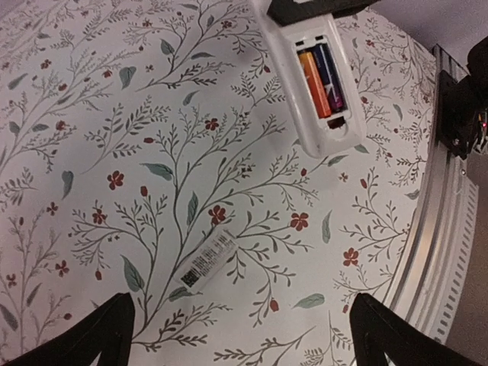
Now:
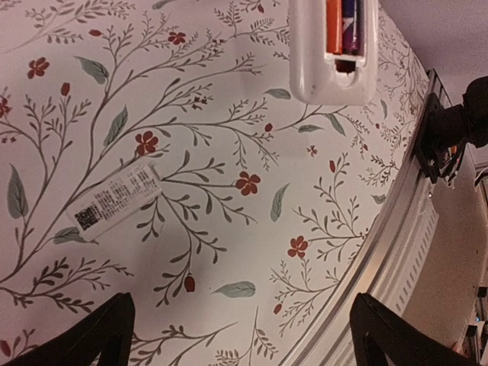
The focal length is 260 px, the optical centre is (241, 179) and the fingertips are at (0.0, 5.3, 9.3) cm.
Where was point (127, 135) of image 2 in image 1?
[202, 212]
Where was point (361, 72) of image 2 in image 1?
[349, 123]
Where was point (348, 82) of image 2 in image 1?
[342, 134]
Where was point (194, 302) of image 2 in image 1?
[280, 318]
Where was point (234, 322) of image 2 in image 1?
[313, 326]
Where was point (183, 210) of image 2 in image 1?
[257, 255]
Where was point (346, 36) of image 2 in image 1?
[330, 99]
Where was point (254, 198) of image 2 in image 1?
[307, 230]
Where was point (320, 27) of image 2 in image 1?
[308, 101]
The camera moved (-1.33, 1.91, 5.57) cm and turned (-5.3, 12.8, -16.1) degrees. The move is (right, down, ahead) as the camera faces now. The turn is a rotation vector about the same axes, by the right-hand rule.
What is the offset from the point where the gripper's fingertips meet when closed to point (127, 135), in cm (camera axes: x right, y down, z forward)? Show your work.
Match in image 1: (202, 212)
Lens distortion: too large to triangulate
Depth ≈ 14.9 cm
Right of the camera ≈ -7.1 cm
Down from the camera ≈ -2.7 cm
From the fingertips = (right, down, depth) - fingertips = (-7.1, -2.7, 14.9) - (0.0, 5.3, 9.3) = (-7.1, -8.0, 5.6) cm
Would the fingertips close on that exact spot? no
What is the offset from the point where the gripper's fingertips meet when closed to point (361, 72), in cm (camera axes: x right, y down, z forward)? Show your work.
Match in image 1: (349, 123)
Lens distortion: large, but it mostly cancels out here
Corrected for the turn = (349, 123) rotated by (5.3, -12.8, 16.1) degrees = (301, 125)
Parallax in x = 301 - 361 = -60 px
Pixels from centre = 301 - 241 = 60 px
Depth = (focal length · move right - pixels from centre · move ahead) / parallax = (260 · (-1.33) - 60 · 5.57) / (-60) = (-345.8 - 334.2) / (-60) = -680 / (-60) = 11.3 cm
Right of the camera ≈ 5.9 cm
Down from the camera ≈ -5.3 cm
From the fingertips = (right, down, depth) - fingertips = (5.9, -5.3, 11.3) - (0.0, 5.3, 9.3) = (5.9, -10.6, 2.0) cm
Would the fingertips close on that exact spot? no
